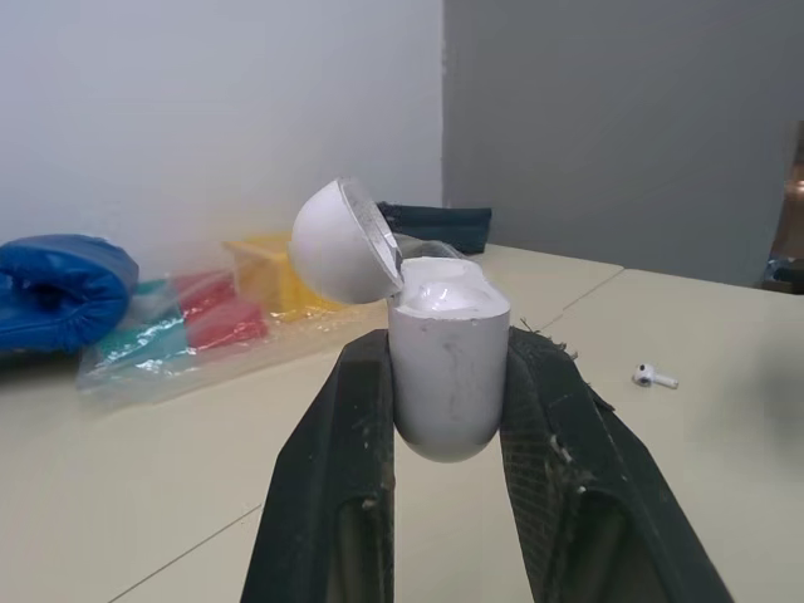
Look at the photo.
Scanning the photo from right to left, which object comes up first: the lid at (344, 250) or the earbud at (646, 376)?
the earbud
If the lid at (344, 250) were pushed straight away from the earbud at (646, 376), which way would it move from the camera's view, right or left?
left
